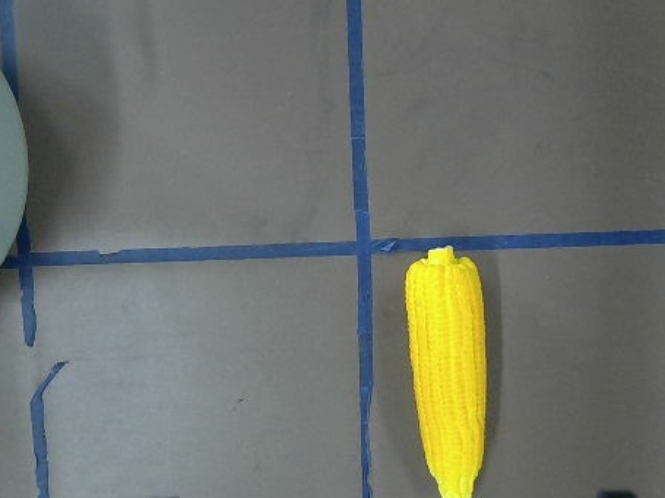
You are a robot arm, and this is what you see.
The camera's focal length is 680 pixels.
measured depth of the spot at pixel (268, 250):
46.9 centimeters
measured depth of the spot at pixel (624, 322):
46.5 centimeters
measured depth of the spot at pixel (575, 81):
45.1 centimeters
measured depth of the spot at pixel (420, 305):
43.2 centimeters
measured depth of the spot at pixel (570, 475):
47.6 centimeters
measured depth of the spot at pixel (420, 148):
45.9 centimeters
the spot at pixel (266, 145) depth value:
46.3 centimeters
